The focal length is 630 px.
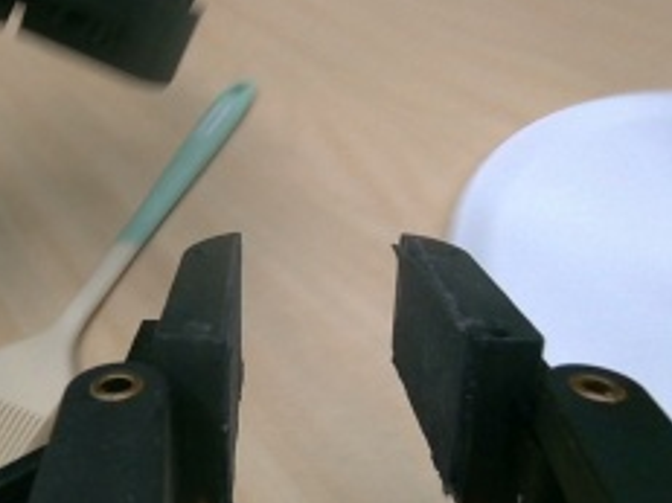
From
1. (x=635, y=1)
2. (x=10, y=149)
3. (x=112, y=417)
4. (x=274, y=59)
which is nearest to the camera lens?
(x=112, y=417)

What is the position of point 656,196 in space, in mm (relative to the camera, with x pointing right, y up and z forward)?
(112, 20, 236)

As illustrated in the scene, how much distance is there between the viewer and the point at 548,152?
0.819 ft

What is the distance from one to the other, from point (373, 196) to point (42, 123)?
155 millimetres

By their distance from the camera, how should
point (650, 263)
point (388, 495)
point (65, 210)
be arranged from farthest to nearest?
point (65, 210) → point (650, 263) → point (388, 495)

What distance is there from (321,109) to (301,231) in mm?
75

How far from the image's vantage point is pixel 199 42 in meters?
0.319

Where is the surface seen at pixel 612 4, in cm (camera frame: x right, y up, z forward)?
(14.2, 12.9, 34.5)

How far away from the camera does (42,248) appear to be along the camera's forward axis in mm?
227

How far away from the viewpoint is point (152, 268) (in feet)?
0.728

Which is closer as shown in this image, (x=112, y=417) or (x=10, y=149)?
(x=112, y=417)

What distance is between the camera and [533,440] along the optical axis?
0.070 meters

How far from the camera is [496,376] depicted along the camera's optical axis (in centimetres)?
7.2

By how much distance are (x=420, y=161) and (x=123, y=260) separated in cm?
12.4

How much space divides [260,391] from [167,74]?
0.097 m

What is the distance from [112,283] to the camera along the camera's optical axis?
0.216 m

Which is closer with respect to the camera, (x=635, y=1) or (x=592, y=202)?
(x=592, y=202)

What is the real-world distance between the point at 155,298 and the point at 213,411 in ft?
0.479

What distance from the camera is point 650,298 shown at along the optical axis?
20.7 centimetres

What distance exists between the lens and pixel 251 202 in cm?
24.5

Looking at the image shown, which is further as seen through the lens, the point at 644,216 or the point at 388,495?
the point at 644,216

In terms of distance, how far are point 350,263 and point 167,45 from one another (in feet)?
0.338

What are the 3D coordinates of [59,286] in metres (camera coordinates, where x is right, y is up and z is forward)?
(-0.099, -0.012, 0.216)
